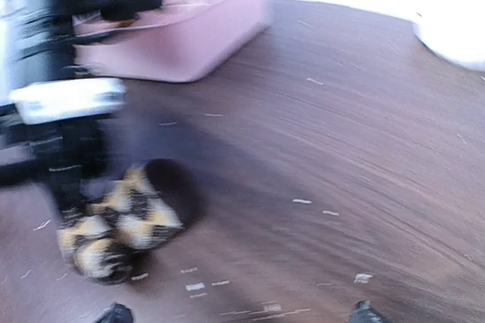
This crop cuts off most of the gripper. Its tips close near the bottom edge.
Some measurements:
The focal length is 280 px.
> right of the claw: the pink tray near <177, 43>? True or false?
False.
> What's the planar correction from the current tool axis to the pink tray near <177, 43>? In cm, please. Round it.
Left: 7cm, up: 11cm.
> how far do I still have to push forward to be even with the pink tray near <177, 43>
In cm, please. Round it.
25cm.
